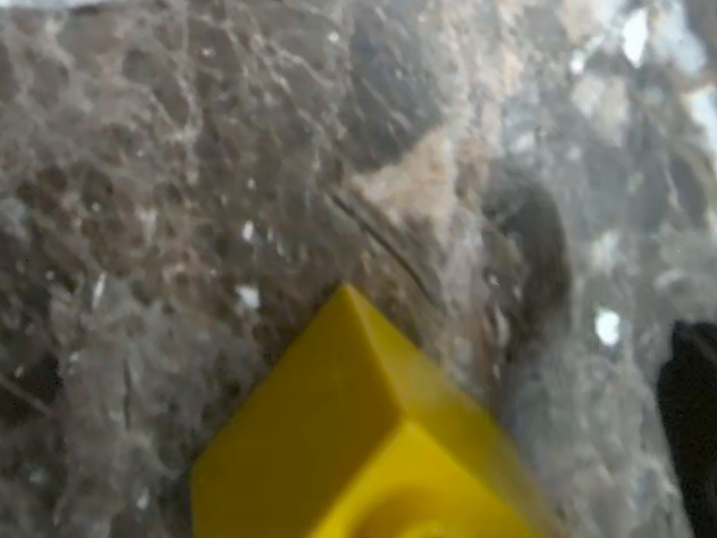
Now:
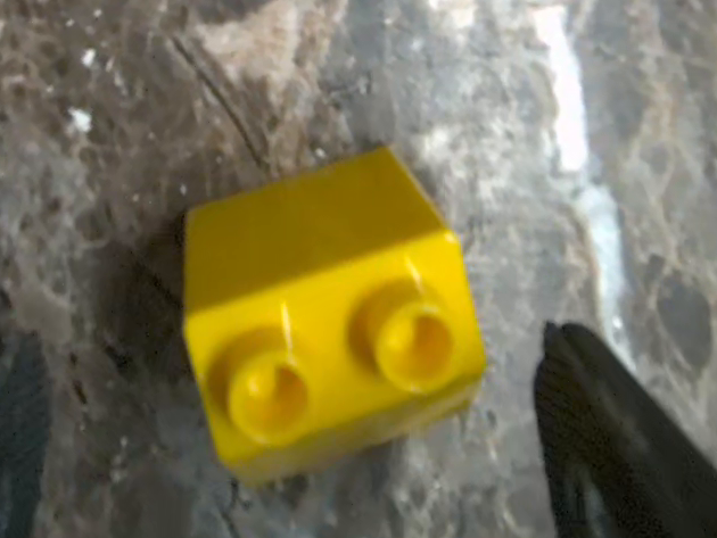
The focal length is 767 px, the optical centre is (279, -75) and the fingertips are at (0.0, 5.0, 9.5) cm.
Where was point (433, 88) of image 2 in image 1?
[596, 192]
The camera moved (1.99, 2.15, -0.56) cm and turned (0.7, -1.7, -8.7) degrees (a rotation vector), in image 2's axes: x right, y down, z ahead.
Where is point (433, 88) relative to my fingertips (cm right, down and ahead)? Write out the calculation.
In image 1: (596, 192)
Lens distortion: small
Without the rotation = (596, 192) rotated by (-0.7, 1.7, 8.7) degrees = (579, 253)
Shift in y = 253 - 88 = 165 px
Pixels from centre = 253 - (-75) = 328 px
Depth = (focal length × move down - pixels from centre × move ahead) / shift = (767 × 2.15 - 328 × (-0.56)) / 165 = (1649.05 - (-183.68)) / 165 = 1832.73 / 165 = 11.1 cm
Right of the camera ≈ 2.2 cm
Down from the camera ≈ 2.2 cm
Offset = (right, down, depth) - fingertips = (2.2, 2.2, 11.1) - (0.0, 5.0, 9.5) = (2.2, -2.8, 1.6) cm
Between the fingers? no
